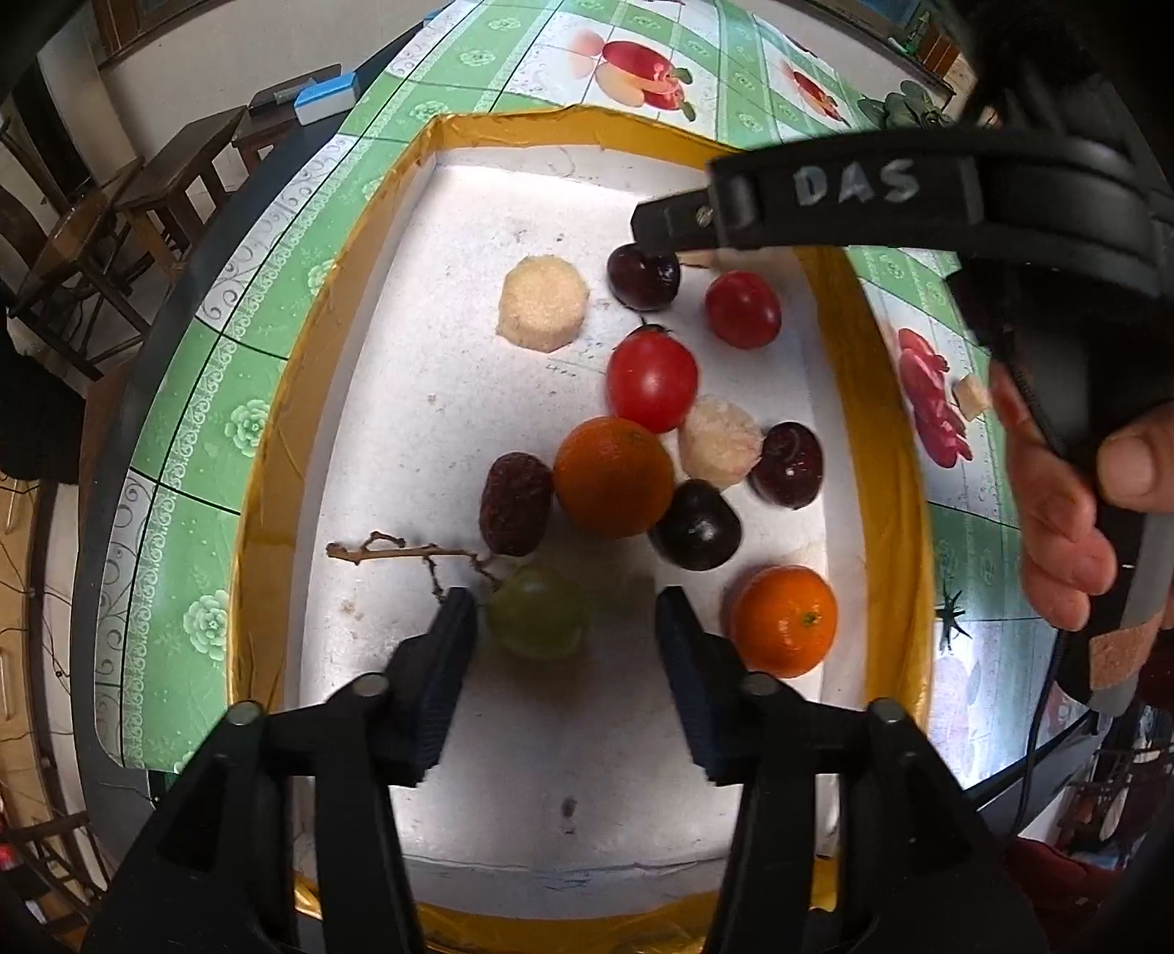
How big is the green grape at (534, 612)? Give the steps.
Real size ≈ 2.6 cm
Opposite edges: (496, 589), (580, 640)
Apparent size = sqrt((580 - 496)^2 + (640 - 589)^2) = 98 px
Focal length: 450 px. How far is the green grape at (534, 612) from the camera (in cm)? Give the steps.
Distance from the camera = focal length * real size / apparent size = 450 * 2.6 / 98 = 11.9 cm
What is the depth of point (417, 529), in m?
0.13
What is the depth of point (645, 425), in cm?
13.6
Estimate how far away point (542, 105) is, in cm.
19.0
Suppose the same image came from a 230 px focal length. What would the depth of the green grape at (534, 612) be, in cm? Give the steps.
Distance from the camera = focal length * real size / apparent size = 230 * 2.6 / 98 = 6.1 cm
